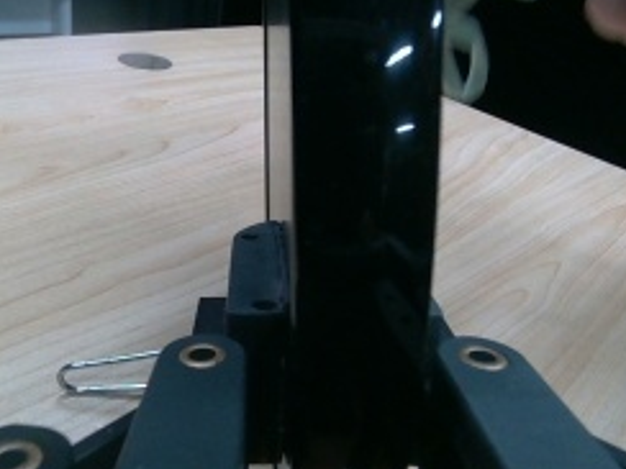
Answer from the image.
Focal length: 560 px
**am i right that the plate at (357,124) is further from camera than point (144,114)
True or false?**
False.

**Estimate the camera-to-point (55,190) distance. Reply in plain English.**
Somewhere near 28.5 cm.

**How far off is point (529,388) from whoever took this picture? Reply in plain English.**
Maybe 7.1 cm.

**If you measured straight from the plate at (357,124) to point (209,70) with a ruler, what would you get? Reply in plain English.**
It's about 48.6 cm.

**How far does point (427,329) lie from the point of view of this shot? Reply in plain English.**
That's 6.5 cm.

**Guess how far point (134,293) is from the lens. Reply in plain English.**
I'd say 23.4 cm.

